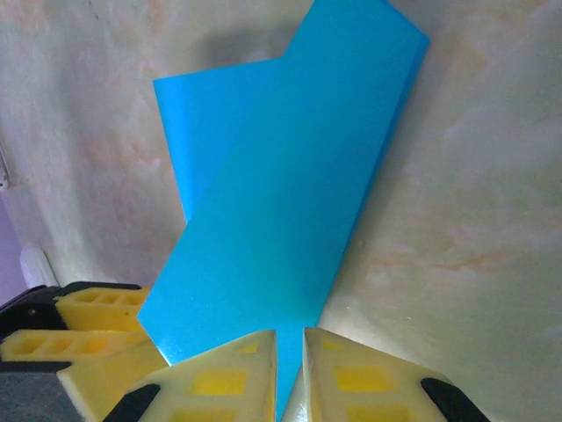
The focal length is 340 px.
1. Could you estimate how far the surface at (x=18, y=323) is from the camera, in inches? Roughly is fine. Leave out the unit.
6
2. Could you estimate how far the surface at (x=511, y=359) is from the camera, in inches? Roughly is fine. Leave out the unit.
3
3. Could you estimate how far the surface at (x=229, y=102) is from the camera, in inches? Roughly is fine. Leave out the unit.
3
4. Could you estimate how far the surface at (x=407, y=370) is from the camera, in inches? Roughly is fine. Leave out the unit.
3
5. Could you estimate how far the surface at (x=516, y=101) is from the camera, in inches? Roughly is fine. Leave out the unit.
2
